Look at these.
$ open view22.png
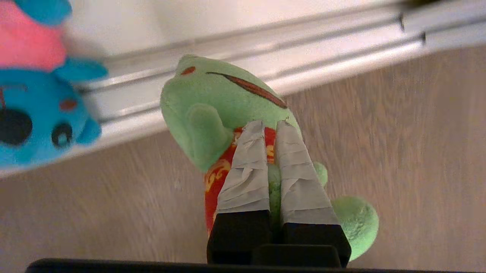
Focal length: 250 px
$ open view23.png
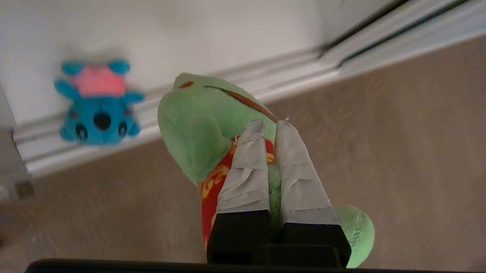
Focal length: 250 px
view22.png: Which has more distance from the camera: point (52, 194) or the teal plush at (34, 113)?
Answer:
point (52, 194)
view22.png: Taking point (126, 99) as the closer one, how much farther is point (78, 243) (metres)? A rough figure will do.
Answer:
0.06
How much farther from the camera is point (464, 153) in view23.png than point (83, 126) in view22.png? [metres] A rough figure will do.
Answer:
0.75
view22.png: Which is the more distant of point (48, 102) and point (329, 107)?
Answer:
point (329, 107)
